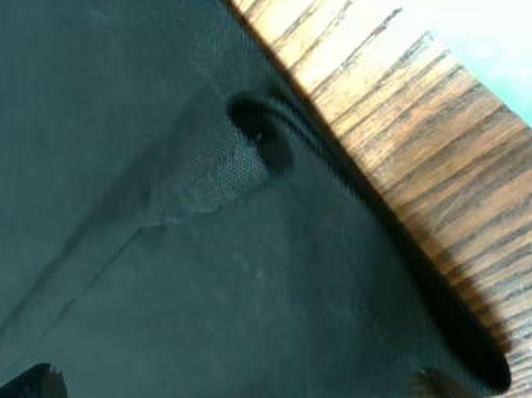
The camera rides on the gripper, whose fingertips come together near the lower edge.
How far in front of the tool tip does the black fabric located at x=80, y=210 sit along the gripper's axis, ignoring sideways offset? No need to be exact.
~5 inches
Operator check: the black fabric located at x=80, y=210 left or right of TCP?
left
